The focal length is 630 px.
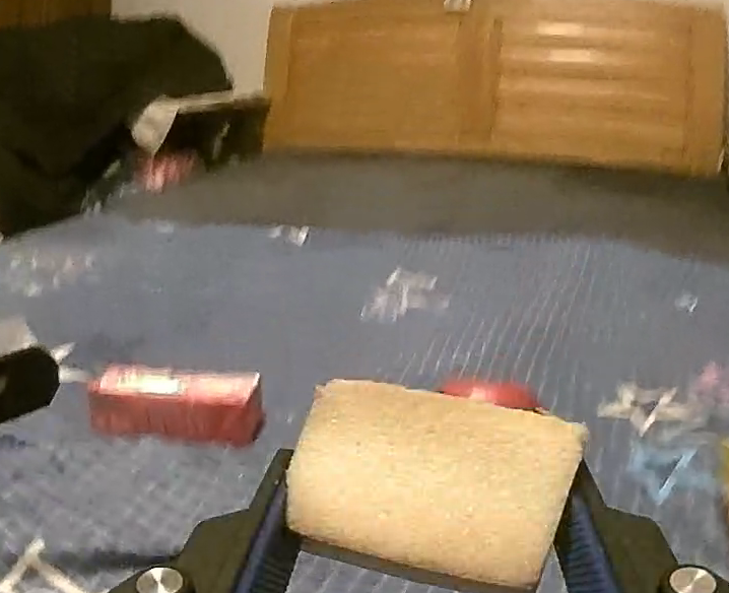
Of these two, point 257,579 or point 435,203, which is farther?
point 435,203

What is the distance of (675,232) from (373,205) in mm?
593

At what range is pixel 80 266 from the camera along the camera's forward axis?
903 mm

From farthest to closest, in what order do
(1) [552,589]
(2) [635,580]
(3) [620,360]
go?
(3) [620,360] > (1) [552,589] > (2) [635,580]

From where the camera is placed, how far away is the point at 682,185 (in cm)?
144.2

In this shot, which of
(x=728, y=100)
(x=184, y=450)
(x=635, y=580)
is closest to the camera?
(x=635, y=580)

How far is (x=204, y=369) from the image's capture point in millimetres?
557

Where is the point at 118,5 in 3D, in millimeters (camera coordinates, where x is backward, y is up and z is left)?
(-2267, 1204, 1054)

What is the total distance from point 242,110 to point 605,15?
1168 mm

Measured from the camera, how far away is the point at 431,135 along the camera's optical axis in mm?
1869

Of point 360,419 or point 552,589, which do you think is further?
point 552,589

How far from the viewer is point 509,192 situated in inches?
52.91

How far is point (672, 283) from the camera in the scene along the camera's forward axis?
2.339ft

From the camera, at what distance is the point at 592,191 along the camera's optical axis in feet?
4.49

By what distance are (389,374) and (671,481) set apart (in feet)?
0.86

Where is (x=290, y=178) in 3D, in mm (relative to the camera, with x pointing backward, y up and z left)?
(-1625, 311, 197)

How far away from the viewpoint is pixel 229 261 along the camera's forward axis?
2.936 feet

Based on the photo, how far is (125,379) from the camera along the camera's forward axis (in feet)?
1.47

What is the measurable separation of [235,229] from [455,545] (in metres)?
1.05

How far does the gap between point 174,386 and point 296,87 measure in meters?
1.75

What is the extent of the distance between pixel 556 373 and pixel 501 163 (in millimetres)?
1320

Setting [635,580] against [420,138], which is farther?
[420,138]

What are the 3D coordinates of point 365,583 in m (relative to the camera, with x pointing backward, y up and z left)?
(-0.292, -0.144, 0.002)
